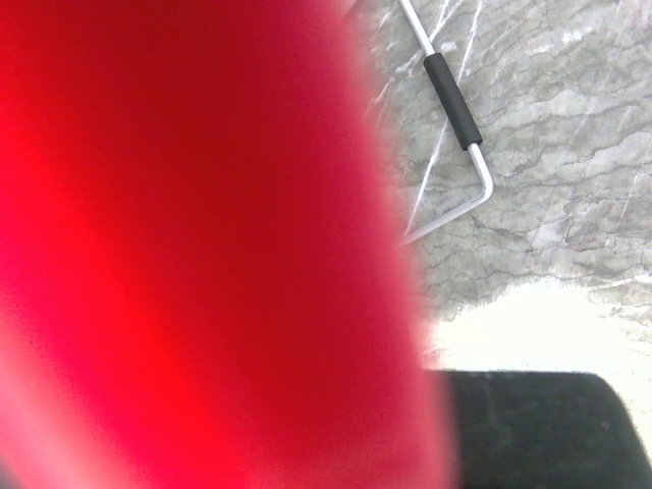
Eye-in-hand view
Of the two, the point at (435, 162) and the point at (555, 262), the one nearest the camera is the point at (555, 262).
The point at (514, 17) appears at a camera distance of 7.0 inches.
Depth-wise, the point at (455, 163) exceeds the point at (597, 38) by 2.0 inches.
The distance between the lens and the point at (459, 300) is 8.4 inches.
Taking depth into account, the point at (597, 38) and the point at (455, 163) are 3.0 inches apart.
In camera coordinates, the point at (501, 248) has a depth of 7.6 inches.
